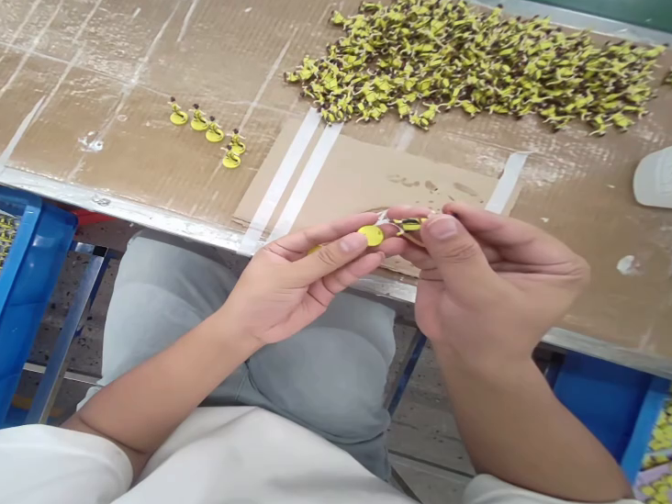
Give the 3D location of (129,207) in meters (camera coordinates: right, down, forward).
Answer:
(-0.198, -0.060, 0.240)

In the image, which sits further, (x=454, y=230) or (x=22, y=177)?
(x=22, y=177)

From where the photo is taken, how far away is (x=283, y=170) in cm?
28.9

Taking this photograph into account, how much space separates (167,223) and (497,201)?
322 mm

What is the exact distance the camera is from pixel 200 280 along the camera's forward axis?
327 millimetres

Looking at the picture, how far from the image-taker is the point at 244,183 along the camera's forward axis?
0.918 ft

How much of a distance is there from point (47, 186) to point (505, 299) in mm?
384

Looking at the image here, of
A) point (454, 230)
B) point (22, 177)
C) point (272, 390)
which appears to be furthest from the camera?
point (272, 390)

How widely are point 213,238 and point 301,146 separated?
0.149m

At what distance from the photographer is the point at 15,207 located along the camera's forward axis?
0.993 ft

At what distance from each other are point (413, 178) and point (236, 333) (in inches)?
10.09

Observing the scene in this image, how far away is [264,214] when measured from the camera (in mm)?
277

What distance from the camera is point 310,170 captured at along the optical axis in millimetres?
299

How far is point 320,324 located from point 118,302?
0.850 ft

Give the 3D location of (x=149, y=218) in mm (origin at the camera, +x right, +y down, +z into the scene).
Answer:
(-179, -46, 244)

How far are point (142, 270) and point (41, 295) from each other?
26.5 centimetres

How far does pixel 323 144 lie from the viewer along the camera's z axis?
306mm

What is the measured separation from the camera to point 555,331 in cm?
35.8

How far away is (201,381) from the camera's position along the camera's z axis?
20.1cm

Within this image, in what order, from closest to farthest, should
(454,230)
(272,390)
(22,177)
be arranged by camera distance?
(454,230) → (22,177) → (272,390)

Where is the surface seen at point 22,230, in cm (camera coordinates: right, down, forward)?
(-42.3, -4.5, 28.6)
